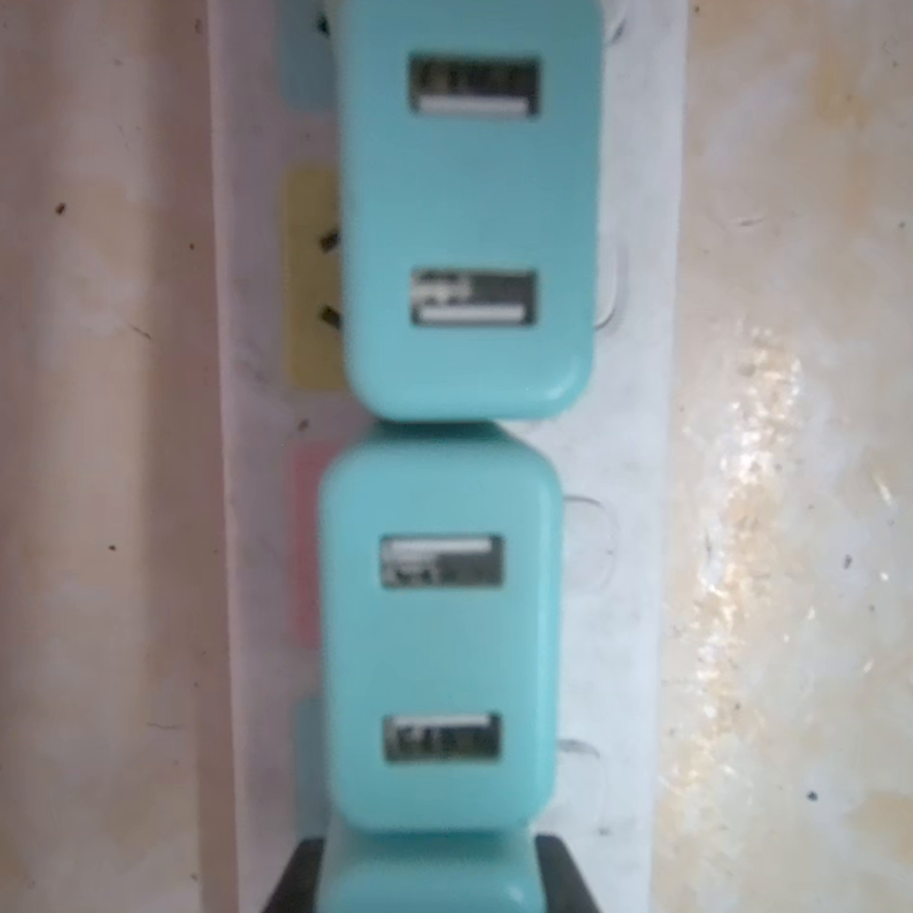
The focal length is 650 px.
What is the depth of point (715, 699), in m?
0.148
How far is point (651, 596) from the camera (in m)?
0.115
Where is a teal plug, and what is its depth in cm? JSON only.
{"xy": [438, 501], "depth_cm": 6.4}
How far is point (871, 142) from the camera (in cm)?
13.4
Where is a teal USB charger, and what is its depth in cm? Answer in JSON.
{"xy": [470, 34], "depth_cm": 5.9}
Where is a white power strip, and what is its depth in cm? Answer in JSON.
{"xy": [292, 410], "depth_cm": 10.9}
